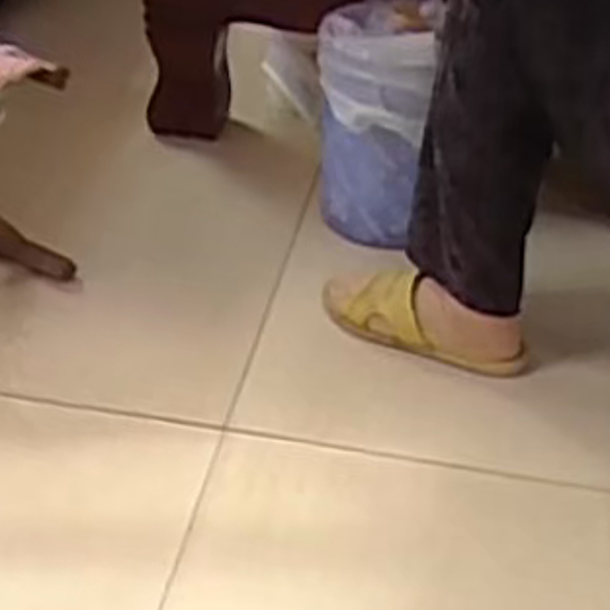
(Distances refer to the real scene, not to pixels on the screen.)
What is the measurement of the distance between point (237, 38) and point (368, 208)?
0.367 m

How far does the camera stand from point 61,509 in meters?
1.174

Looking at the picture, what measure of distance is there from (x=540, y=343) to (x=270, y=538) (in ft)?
1.471

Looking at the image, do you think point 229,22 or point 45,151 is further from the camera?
point 229,22

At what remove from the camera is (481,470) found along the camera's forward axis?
1259 millimetres

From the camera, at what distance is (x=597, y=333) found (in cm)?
146.5

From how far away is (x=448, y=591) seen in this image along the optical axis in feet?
3.663

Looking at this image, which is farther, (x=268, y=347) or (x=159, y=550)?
(x=268, y=347)

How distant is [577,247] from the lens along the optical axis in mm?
1408

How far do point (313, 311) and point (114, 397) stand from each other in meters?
0.271

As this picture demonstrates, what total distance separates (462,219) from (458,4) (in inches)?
9.41

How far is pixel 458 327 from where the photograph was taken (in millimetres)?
1385

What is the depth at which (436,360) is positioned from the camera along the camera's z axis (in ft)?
4.616

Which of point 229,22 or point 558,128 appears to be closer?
point 558,128

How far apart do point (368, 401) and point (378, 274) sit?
8.08 inches

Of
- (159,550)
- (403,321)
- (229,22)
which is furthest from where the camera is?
(229,22)

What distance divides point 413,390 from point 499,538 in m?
0.234

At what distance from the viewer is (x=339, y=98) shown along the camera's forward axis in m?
1.499

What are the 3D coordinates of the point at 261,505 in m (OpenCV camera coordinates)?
(-0.042, 0.191, 1.181)

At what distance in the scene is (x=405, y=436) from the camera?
1.286m

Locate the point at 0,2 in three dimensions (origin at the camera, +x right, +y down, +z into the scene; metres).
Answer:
(-0.491, -0.488, 2.004)

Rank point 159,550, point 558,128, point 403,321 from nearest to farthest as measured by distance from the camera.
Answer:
1. point 159,550
2. point 558,128
3. point 403,321

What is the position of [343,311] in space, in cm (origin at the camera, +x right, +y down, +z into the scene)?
(4.3, 0.8, 143.5)
